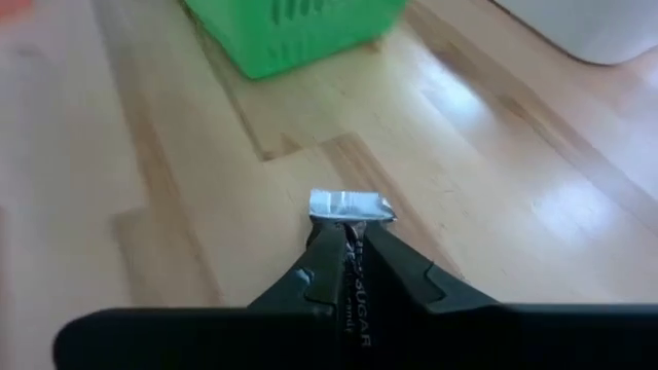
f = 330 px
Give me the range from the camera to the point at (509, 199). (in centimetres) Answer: 13.7cm
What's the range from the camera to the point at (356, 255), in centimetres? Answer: 10.7cm
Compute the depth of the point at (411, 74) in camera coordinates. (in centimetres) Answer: 17.5cm
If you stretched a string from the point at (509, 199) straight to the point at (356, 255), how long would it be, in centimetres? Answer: 7.4cm
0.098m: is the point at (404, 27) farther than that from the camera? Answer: Yes
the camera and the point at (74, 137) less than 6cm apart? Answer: No
